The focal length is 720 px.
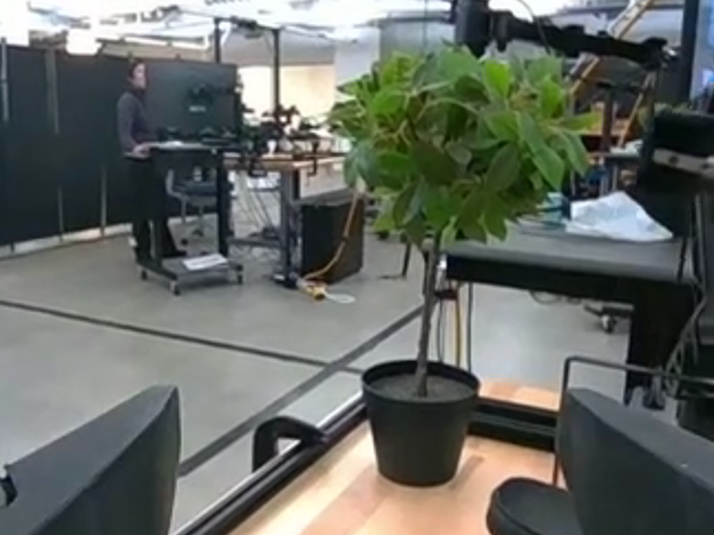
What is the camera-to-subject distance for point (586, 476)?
0.098m

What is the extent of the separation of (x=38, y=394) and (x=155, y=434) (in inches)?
146.93

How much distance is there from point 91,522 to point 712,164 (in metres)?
0.487

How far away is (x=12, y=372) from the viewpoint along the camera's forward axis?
3678 mm

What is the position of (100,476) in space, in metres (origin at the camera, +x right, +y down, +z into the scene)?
(-0.027, 0.022, 0.073)

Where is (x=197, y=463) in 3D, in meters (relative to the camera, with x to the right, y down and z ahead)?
(-0.646, 0.790, 2.831)

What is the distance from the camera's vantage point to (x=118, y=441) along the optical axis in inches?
3.20

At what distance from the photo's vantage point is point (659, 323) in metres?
1.152

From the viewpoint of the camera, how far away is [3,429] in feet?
9.979

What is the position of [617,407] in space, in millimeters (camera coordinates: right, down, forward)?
(35, 19, 99)

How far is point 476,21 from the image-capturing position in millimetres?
1193

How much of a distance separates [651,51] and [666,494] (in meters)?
2.350

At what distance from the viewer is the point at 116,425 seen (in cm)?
8.6

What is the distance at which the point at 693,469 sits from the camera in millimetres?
78

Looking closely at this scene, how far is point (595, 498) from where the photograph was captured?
0.096 metres
